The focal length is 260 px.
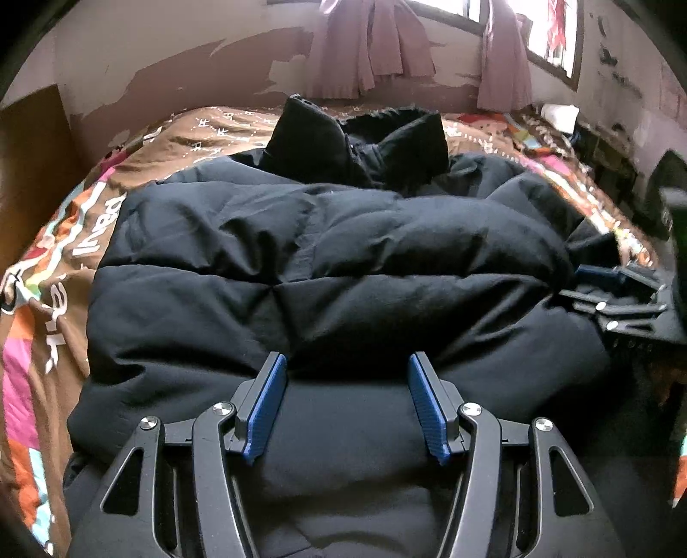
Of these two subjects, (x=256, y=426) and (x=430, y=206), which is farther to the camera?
(x=430, y=206)

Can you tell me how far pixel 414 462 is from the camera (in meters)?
0.074

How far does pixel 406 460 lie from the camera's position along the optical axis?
7.5 centimetres

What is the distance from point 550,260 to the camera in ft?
0.503

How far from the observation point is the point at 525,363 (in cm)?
9.7

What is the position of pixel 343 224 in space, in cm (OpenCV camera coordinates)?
(-0.1, -3.6, 14.5)

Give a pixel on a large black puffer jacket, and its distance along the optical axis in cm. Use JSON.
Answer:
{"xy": [326, 266], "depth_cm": 13.1}

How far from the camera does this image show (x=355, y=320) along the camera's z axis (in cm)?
11.8

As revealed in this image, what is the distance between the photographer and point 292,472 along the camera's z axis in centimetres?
7.0

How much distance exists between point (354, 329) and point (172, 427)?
85 millimetres

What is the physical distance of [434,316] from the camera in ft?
0.390

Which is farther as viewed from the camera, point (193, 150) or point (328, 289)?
point (193, 150)

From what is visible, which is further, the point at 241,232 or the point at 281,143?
the point at 281,143

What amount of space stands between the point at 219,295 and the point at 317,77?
0.902 m

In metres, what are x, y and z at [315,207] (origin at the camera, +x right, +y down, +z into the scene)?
(-0.019, -0.051, 0.159)

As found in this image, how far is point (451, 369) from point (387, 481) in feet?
0.205

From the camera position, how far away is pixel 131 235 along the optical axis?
126mm

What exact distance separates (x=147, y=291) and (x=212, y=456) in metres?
0.096
